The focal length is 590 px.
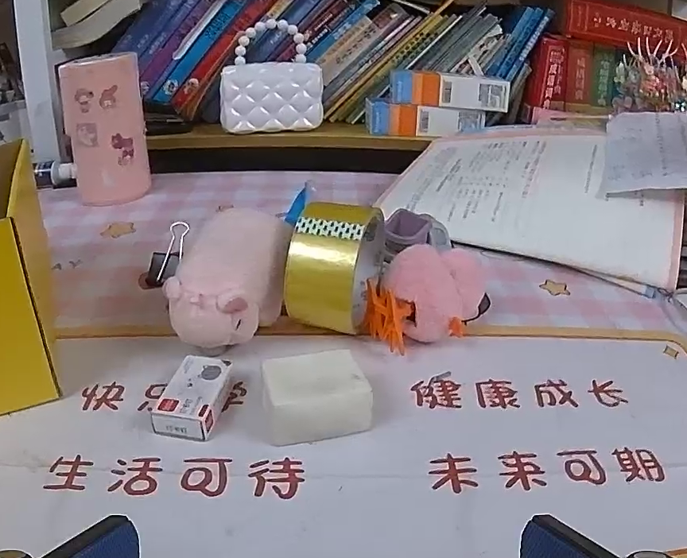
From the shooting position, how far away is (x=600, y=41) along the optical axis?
73.1 cm

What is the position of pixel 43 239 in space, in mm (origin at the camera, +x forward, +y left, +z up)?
(420, 231, 38)

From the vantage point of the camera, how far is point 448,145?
2.179 ft

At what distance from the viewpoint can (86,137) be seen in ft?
1.907

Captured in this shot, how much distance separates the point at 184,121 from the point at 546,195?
46.5 cm

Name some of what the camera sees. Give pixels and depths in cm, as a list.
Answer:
- gold tape roll (329, 269): 35.2 cm
- open book (548, 194): 52.3 cm
- small white staple box (192, 398): 30.7 cm
- white foam block (317, 397): 29.3 cm
- pink fluffy toy (428, 293): 36.0 cm
- pink canister (104, 126): 58.0 cm

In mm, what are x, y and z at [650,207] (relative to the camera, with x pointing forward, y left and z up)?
(484, -275, 73)

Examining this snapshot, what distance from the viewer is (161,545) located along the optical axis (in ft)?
0.776

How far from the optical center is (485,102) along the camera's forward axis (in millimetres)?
709

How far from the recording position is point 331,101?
0.751m

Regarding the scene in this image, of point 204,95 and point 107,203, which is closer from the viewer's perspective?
point 107,203

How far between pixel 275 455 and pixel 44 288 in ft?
0.638

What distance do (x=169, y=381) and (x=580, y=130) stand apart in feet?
1.646

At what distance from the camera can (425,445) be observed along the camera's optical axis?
301 millimetres

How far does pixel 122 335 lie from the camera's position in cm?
38.7

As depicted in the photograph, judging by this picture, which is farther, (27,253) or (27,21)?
(27,21)

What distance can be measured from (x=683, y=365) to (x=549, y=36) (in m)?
0.539

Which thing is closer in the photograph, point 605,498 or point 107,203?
point 605,498
